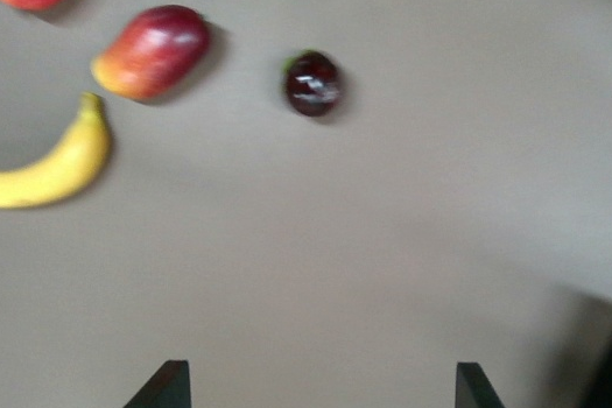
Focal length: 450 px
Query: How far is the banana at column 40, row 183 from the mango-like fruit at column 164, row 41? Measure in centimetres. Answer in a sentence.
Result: The actual distance between the banana at column 40, row 183 and the mango-like fruit at column 164, row 41 is close to 19.7 centimetres.
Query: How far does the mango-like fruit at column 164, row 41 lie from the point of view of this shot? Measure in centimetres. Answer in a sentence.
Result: The mango-like fruit at column 164, row 41 is at a depth of 41.4 centimetres.
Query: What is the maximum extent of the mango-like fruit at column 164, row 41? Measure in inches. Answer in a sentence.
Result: At full length, the mango-like fruit at column 164, row 41 measures close to 4.4 inches.
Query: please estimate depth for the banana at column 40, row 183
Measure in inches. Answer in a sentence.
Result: The depth of the banana at column 40, row 183 is 17.9 inches.
